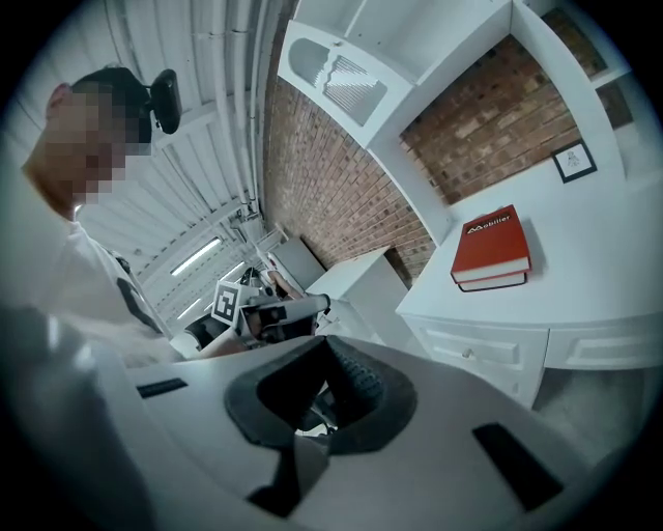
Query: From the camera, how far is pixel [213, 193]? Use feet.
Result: Its depth is about 7 feet.
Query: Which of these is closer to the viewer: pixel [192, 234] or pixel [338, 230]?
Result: Pixel [338, 230] is closer to the camera.
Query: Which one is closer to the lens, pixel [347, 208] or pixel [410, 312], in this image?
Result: Looks like pixel [410, 312].
